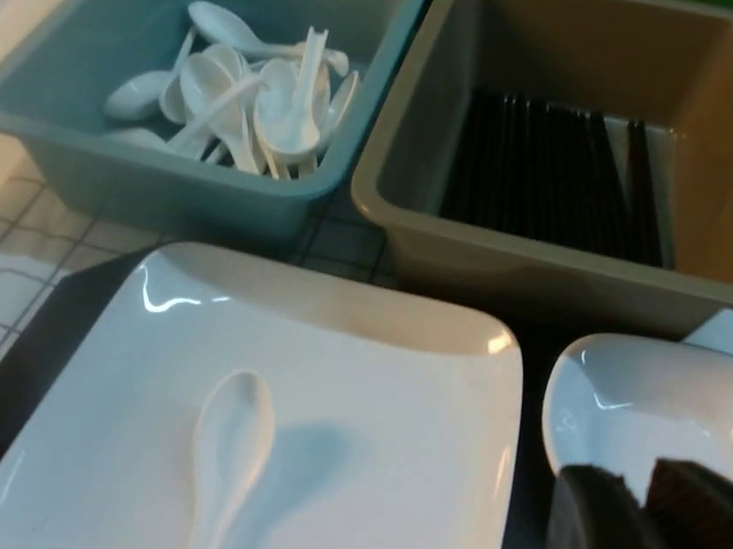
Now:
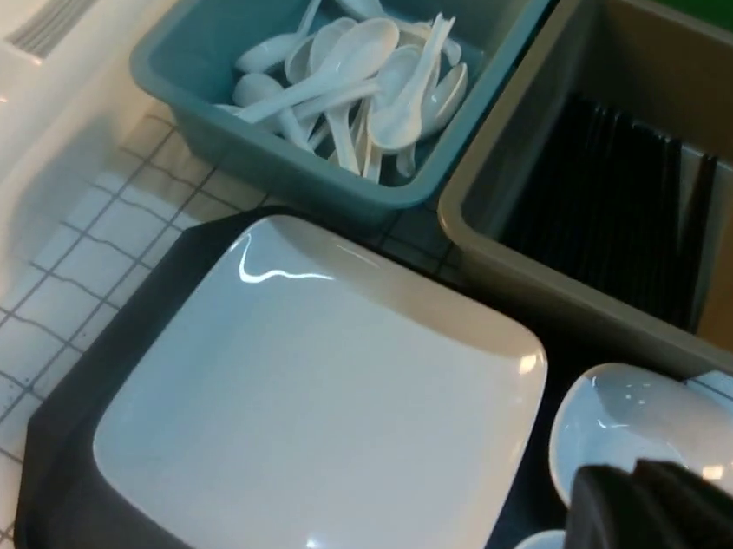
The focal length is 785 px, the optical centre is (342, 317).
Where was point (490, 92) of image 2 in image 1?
[386, 71]
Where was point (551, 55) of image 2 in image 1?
[444, 33]
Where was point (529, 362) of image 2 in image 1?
[497, 351]
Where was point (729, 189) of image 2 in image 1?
[666, 149]
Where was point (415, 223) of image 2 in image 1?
[338, 236]
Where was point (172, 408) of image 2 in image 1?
[68, 489]
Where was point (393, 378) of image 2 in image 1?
[341, 403]
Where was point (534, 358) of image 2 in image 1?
[502, 346]
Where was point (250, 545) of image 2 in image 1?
out of view
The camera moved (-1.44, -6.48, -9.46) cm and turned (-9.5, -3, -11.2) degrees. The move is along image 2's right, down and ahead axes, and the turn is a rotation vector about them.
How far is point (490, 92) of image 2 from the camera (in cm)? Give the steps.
Same point in image 1: (386, 71)
Lens distortion: small
Corrected for the turn = (386, 71) rotated by (9.5, 3, 11.2) degrees = (496, -64)
Parallax in y = -64 - 92 = -156 px
Pixels from centre = -64 - 317 = -381 px
Depth = (focal length × move down - pixels from centre × move ahead) / parallax = (785 × (-6.48) - (-381) × (-9.46)) / (-156) = (-5086.8 - 3604.26) / (-156) = -8691.06 / (-156) = 55.7 cm
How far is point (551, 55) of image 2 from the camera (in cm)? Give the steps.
Same point in image 1: (444, 33)
Lens distortion: small
Corrected for the turn = (444, 33) rotated by (9.5, 3, 11.2) degrees = (567, -96)
Parallax in y = -96 - 55 = -151 px
Pixels from centre = -96 - 317 = -413 px
Depth = (focal length × move down - pixels from centre × move ahead) / parallax = (785 × (-6.48) - (-413) × (-9.46)) / (-151) = (-5086.8 - 3906.98) / (-151) = -8993.78 / (-151) = 59.6 cm
